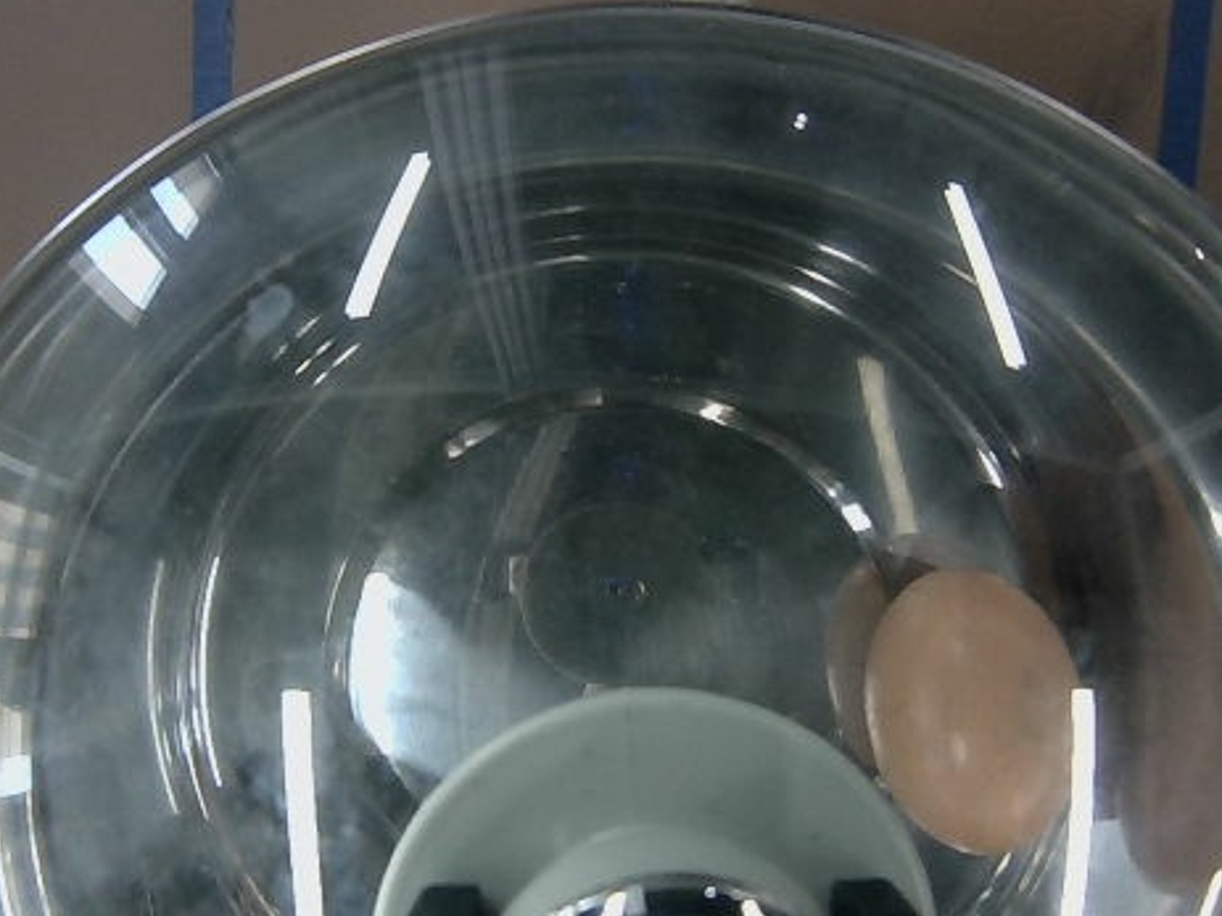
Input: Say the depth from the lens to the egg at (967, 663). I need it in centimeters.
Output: About 24.2 cm.
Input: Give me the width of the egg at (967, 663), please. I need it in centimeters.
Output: I'd say 3.9 cm.
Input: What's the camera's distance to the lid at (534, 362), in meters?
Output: The depth is 0.245 m.
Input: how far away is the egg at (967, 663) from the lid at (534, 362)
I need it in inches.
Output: Estimated: 4.1 in.
